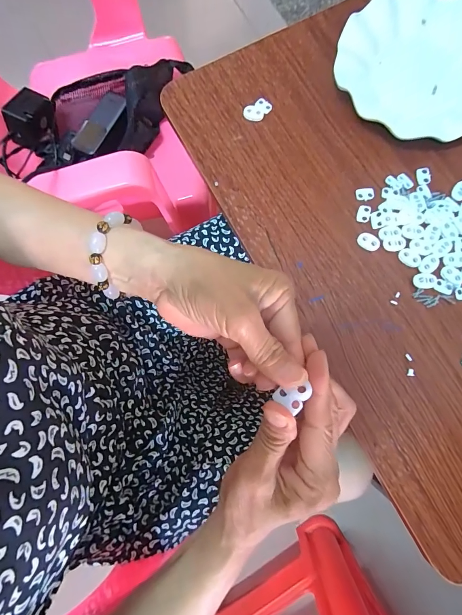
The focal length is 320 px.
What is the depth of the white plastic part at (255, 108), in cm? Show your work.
Edges: (266, 100), (247, 120)
Physical size ≈ 3.2 cm
Apparent size = √((266 − 247)² + (120 − 100)²) = 28 px
Depth = focal length × physical size ÷ apparent size = 320 × 3.2 ÷ 28 = 36.6 cm
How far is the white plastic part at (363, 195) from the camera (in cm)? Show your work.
Edges: (355, 194), (374, 194)
Physical size ≈ 2.1 cm
Apparent size = 374 − 355 = 19 px
Depth = focal length × physical size ÷ apparent size = 320 × 2.1 ÷ 19 = 35.4 cm
